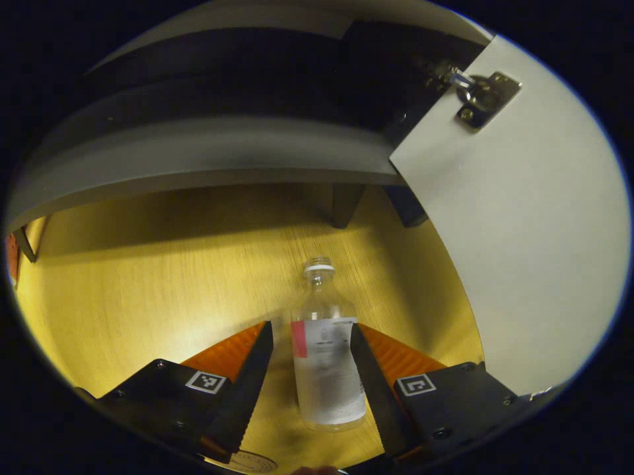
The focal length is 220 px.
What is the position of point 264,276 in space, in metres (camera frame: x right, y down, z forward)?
(-0.052, 0.043, 0.201)

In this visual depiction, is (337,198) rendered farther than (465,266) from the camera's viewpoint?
Yes

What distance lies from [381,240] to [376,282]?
0.067 m

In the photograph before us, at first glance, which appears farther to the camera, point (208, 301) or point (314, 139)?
point (208, 301)

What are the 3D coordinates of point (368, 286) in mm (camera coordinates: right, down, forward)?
(59, 64, 233)

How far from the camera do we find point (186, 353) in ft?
0.451

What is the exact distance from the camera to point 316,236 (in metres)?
0.243

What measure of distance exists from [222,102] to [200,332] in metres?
0.219

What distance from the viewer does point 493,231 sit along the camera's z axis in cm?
7.9

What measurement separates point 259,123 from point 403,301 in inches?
10.19

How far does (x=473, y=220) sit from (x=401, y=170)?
6.1 centimetres

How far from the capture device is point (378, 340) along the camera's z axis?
114 millimetres

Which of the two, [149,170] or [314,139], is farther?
[314,139]

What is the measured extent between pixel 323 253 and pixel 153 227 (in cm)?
19.6

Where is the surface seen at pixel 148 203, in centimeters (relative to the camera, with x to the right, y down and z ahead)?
(-19.9, -4.7, 18.7)

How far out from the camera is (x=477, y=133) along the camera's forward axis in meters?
0.073

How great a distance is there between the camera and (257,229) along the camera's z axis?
0.223 metres

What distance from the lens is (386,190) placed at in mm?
325

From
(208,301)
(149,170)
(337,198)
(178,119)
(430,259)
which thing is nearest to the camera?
(149,170)

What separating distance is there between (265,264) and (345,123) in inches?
6.51

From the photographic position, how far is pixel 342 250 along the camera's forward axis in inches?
9.69

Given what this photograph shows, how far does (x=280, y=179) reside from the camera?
0.348ft

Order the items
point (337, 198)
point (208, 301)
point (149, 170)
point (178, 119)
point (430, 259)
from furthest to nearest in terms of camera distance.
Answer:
1. point (430, 259)
2. point (337, 198)
3. point (208, 301)
4. point (178, 119)
5. point (149, 170)
